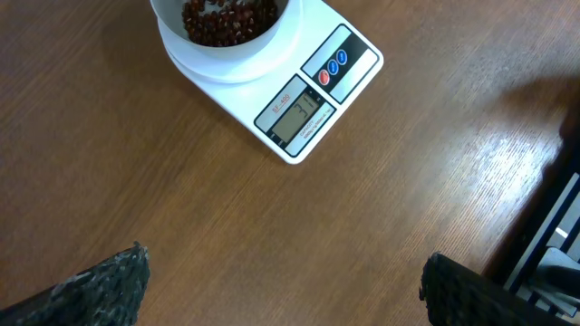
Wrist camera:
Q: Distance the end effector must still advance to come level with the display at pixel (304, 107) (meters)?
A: 0.222 m.
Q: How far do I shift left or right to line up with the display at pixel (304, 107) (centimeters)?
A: 1.5 cm to the right.
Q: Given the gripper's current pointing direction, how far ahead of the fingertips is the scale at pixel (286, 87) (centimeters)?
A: 22.9 cm.
